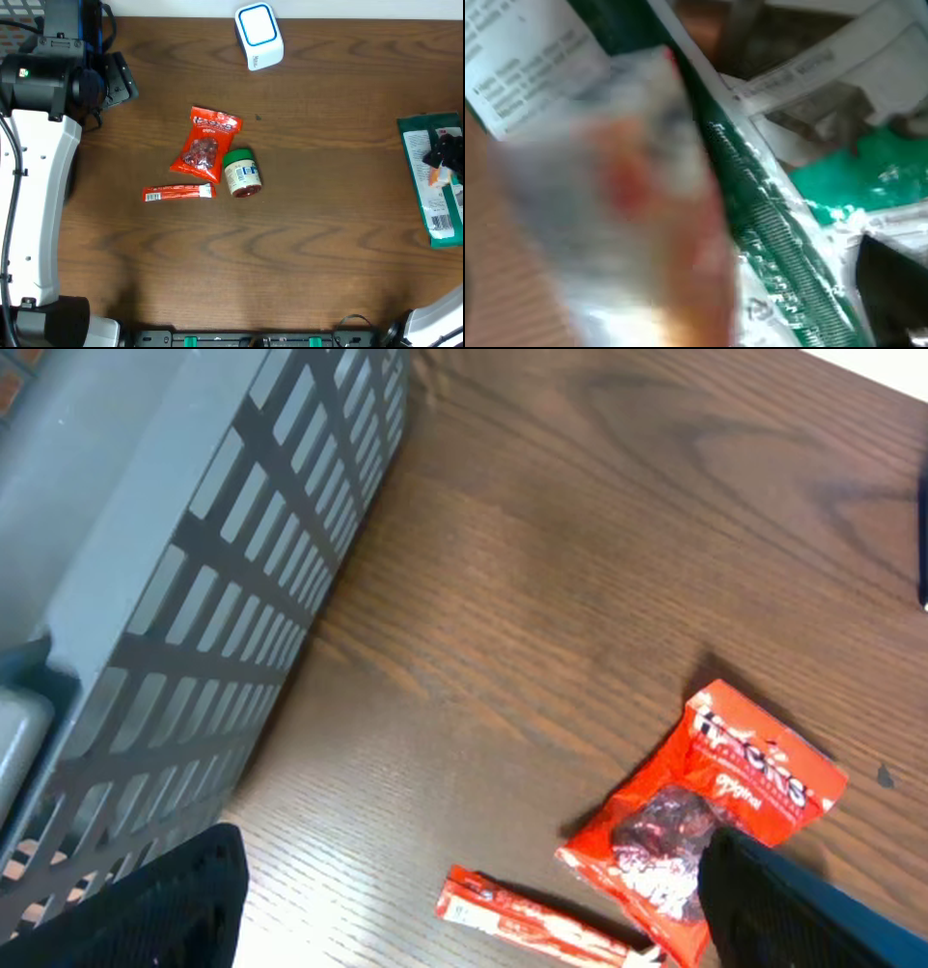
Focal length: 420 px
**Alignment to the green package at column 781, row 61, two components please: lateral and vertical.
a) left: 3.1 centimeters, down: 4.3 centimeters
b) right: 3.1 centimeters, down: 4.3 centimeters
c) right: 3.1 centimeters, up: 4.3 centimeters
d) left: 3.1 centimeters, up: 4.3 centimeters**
c) right: 3.1 centimeters, up: 4.3 centimeters

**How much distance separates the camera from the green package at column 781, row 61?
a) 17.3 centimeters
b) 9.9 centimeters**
b) 9.9 centimeters

